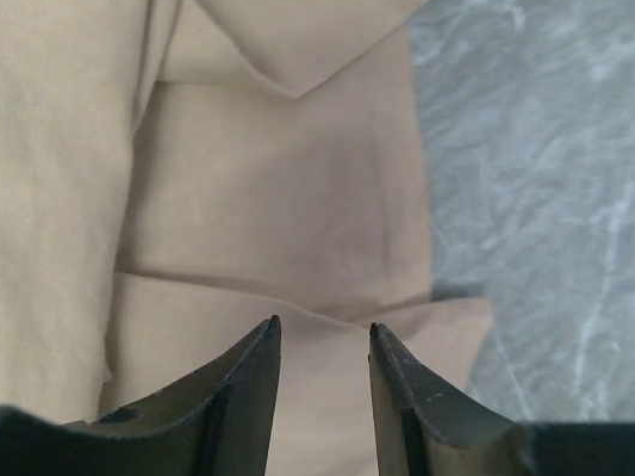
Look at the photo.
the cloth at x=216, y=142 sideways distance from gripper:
left 4 centimetres
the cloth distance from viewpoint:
16 centimetres
